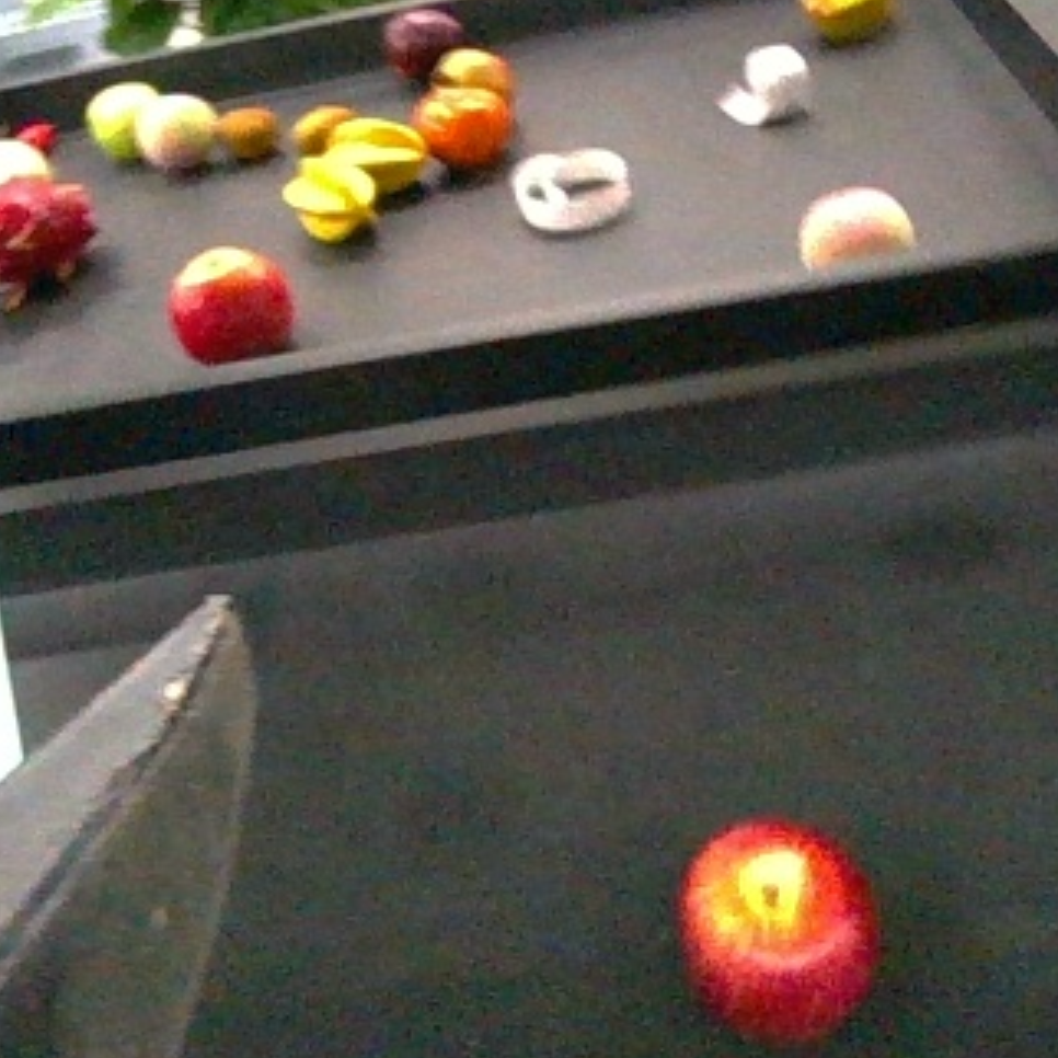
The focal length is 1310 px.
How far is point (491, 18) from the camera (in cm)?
142.5
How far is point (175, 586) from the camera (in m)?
0.81
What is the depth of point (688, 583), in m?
0.74
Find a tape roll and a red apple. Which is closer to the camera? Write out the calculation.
Tape roll: pixel (570, 195), depth: about 109.9 cm
Red apple: pixel (780, 921), depth: about 50.6 cm
Depths: 50.6 < 109.9
Closer: red apple
